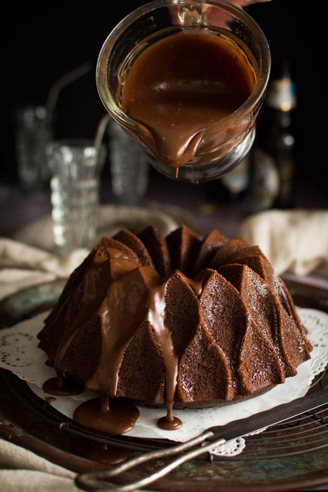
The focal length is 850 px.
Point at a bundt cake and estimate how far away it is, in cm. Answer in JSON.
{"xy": [176, 322], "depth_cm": 71.5}
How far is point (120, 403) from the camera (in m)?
0.709
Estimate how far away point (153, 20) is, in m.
0.770
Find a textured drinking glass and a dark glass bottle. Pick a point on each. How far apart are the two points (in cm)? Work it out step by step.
Textured drinking glass: pixel (75, 192), depth ≈ 109.2 cm
Dark glass bottle: pixel (281, 134), depth ≈ 117.9 cm
Gap in the image plane ≈ 29.0 cm
Depth gap = 117.9 − 109.2 = 8.7 cm
Total distance = √(gap in the image plane² + depth gap²) = √(29.0² + 8.7²) = 30.3 cm
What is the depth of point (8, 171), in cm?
156.0
